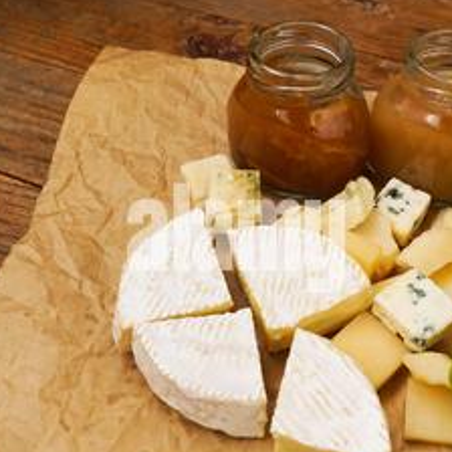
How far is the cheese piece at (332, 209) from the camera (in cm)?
51.3
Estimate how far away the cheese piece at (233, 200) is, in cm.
52.1
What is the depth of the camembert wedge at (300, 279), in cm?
49.0
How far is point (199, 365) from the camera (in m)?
0.458
